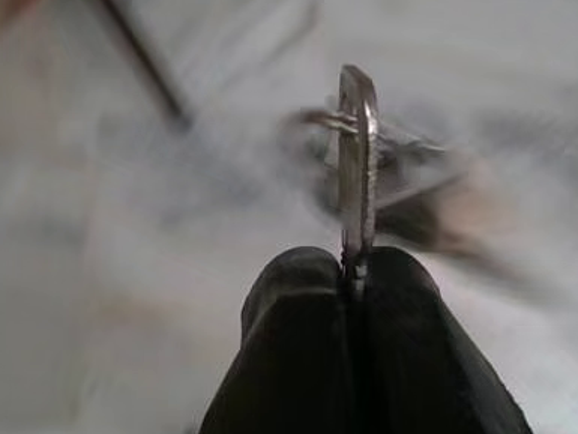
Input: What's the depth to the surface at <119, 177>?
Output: 686 millimetres
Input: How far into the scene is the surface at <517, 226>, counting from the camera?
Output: 648 millimetres
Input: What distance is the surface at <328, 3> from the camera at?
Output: 723 millimetres
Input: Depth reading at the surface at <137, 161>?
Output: 686 millimetres
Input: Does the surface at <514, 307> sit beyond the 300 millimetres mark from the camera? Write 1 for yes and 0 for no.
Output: 1
